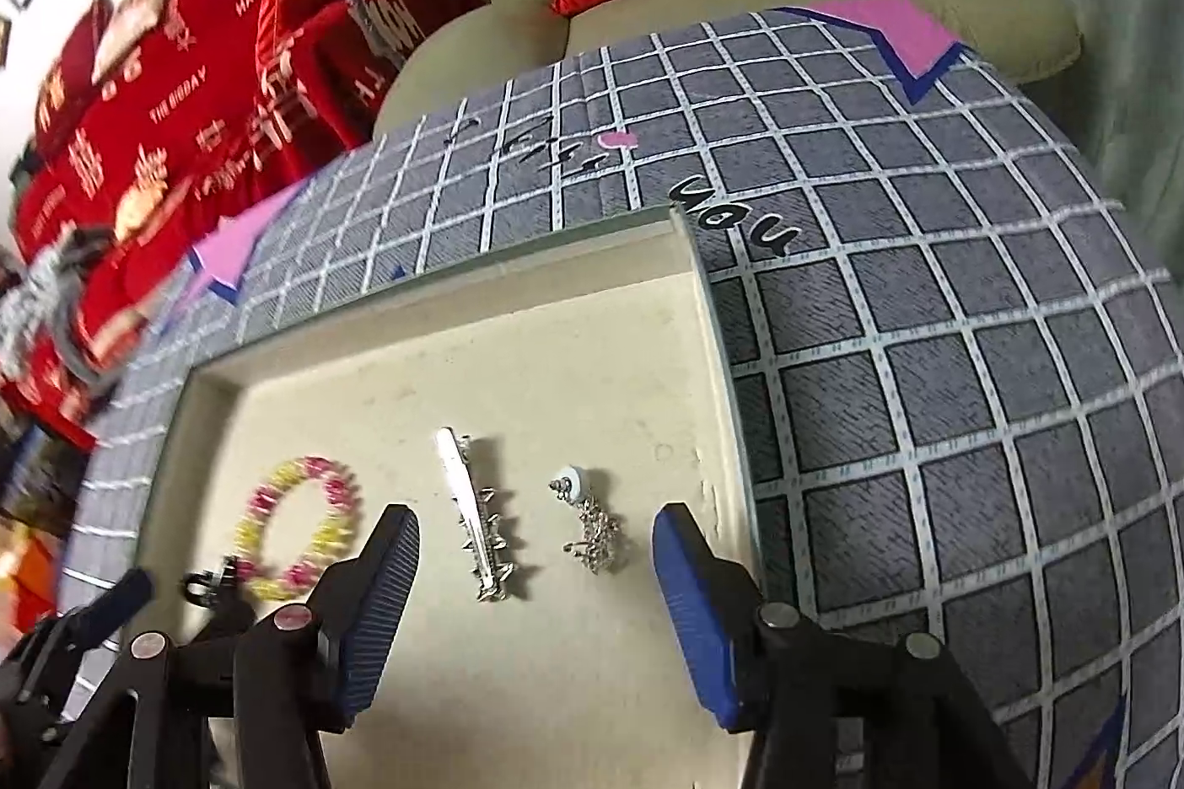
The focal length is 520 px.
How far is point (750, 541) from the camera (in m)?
0.11
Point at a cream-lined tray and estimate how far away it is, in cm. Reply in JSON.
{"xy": [721, 367], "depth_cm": 13.7}
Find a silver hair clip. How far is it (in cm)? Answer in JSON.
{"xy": [476, 519], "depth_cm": 16.8}
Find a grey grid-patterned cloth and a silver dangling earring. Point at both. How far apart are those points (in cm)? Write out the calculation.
Grey grid-patterned cloth: at (928, 317), depth ≈ 14.4 cm
Silver dangling earring: at (590, 528), depth ≈ 15.8 cm
Gap across the image ≈ 14.0 cm
Depth gap = 15.8 − 14.4 = 1.4 cm
Total distance = √(gap across the image² + depth gap²) = √(14.0² + 1.4²) = 14.1 cm
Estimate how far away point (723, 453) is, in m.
0.15
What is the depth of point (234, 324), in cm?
34.1
